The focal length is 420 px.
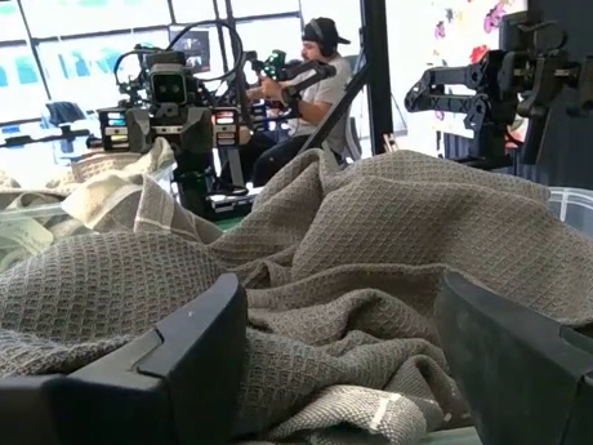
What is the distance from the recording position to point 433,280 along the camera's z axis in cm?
21.8

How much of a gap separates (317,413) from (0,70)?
15.545ft

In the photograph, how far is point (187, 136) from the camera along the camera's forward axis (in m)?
0.55

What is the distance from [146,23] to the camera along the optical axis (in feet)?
12.59

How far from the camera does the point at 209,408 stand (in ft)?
0.25

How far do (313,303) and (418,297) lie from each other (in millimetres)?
54

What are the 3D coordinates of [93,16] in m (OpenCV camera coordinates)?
(-1.830, -1.860, 3.754)

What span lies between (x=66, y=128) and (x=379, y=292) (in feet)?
14.45

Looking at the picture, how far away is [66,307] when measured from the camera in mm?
152

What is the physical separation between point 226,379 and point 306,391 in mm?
48

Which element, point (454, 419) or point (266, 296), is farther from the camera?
point (266, 296)

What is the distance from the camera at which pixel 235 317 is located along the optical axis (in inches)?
3.47

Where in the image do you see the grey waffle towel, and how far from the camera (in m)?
[402,245], 0.227 m

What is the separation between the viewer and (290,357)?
0.411 ft

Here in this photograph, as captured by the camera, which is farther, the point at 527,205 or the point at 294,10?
the point at 294,10

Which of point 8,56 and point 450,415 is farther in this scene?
point 8,56

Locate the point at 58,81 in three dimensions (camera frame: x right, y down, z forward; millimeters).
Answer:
(-2204, -1302, 3863)

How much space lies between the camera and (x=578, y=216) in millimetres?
259
